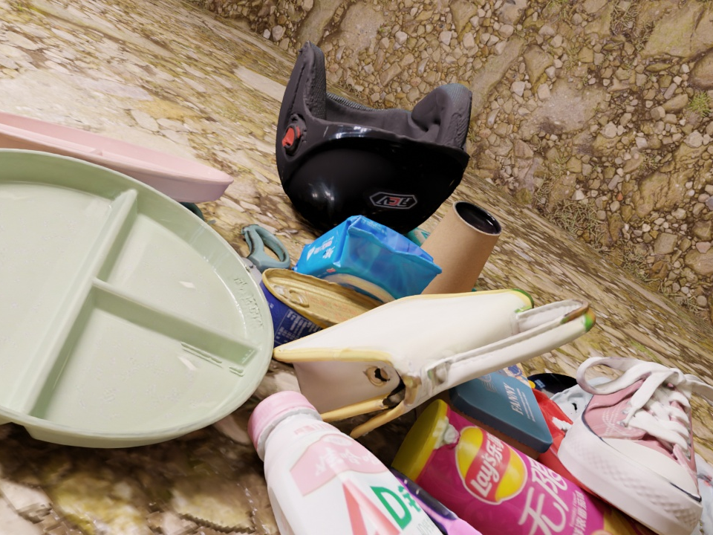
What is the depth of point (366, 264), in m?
0.60
